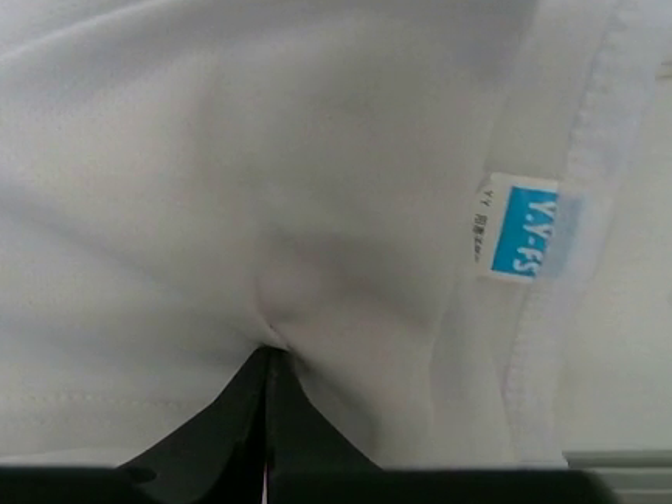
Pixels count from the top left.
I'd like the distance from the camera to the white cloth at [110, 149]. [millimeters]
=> about 124 millimeters
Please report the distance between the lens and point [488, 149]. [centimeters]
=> about 13.0 centimeters
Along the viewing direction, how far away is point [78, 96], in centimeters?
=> about 12.0 centimeters
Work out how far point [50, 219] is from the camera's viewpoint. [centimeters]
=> about 12.9 centimeters
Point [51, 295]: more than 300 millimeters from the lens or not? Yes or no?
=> no
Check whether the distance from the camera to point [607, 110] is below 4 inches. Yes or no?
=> no
